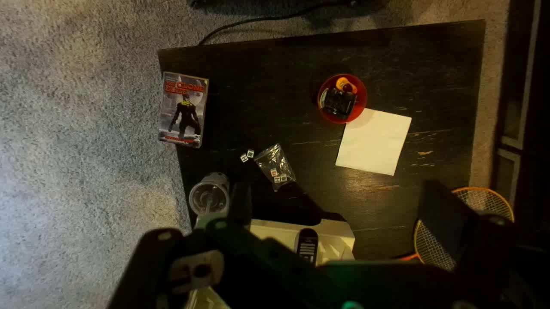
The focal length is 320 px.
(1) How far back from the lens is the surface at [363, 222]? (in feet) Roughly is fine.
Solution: 3 feet
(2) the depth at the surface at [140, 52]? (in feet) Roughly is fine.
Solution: 4 feet
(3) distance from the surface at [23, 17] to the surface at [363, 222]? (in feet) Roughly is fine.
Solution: 4 feet
